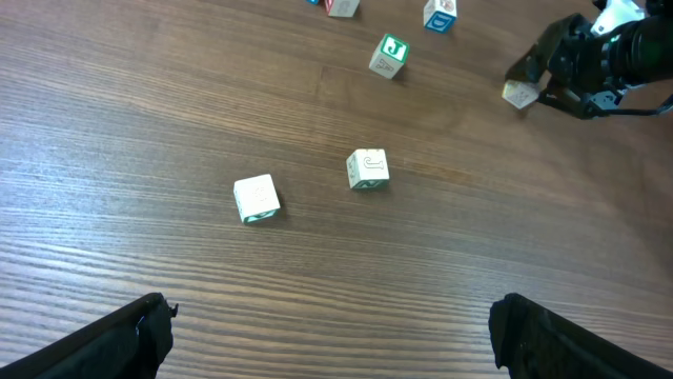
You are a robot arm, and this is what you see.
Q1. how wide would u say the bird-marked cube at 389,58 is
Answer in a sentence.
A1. To fit around the bird-marked cube at 389,58, the fingers should spread 34 mm.

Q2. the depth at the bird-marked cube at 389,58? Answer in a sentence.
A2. The bird-marked cube at 389,58 has a depth from the camera of 364 mm.

